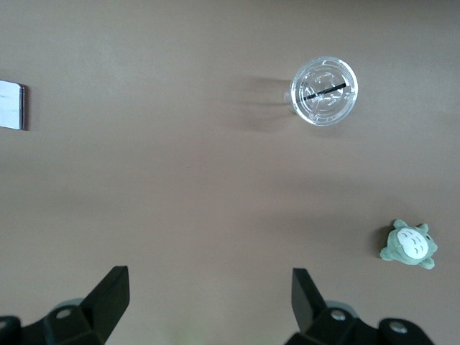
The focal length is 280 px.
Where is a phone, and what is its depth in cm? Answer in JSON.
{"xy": [12, 105], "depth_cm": 52.0}
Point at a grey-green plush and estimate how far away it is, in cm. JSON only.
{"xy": [408, 245], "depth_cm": 54.3}
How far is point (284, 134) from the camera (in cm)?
55.6
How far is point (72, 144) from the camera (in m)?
0.552
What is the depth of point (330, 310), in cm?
10.8
